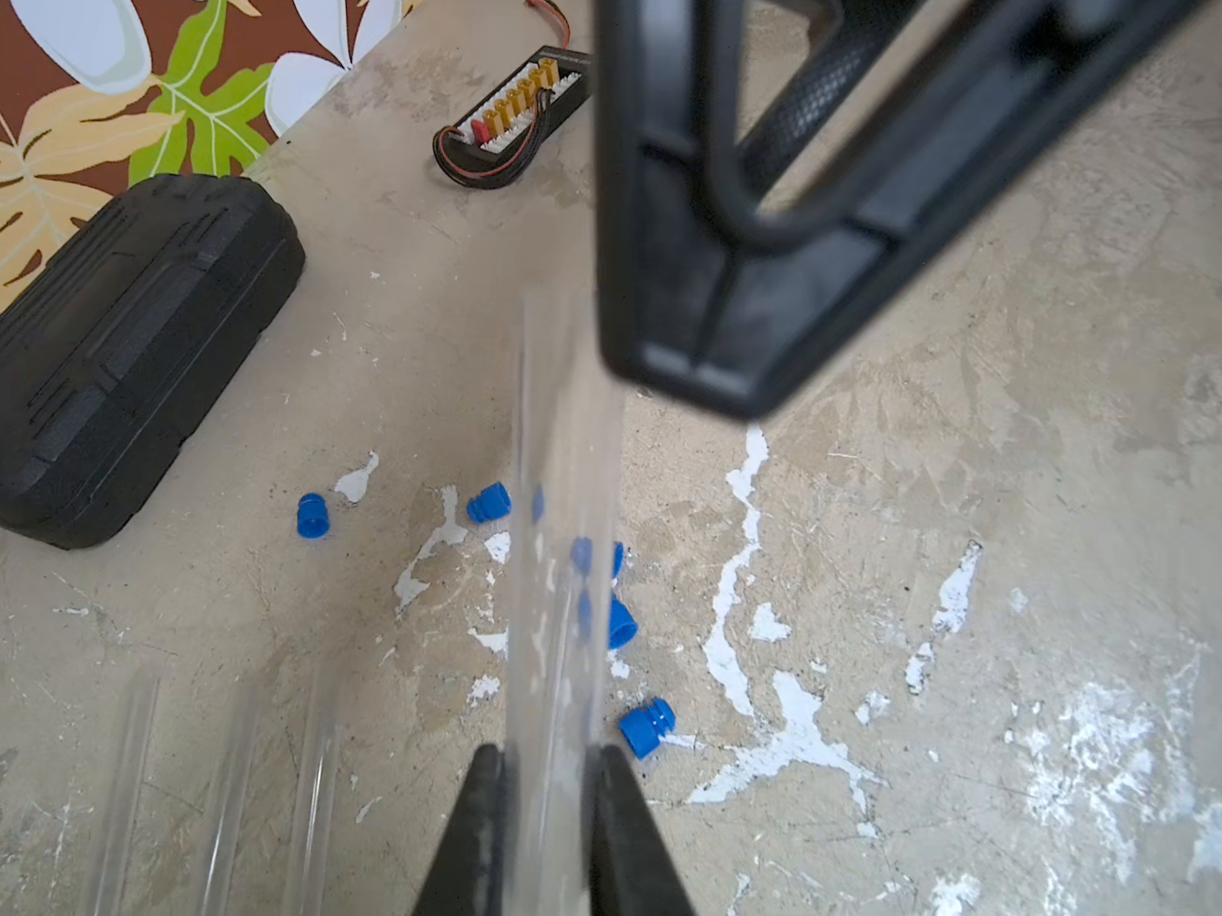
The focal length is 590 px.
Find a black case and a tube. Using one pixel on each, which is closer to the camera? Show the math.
Black case: at (55, 419), depth ~ 31.2 cm
Tube: at (107, 872), depth ~ 25.5 cm
Comparison: 25.5 < 31.2
Closer to the camera: tube
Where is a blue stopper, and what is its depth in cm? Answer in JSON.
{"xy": [646, 724], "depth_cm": 22.9}
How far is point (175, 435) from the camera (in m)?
0.366
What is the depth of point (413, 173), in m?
0.481
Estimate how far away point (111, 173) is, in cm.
47.8
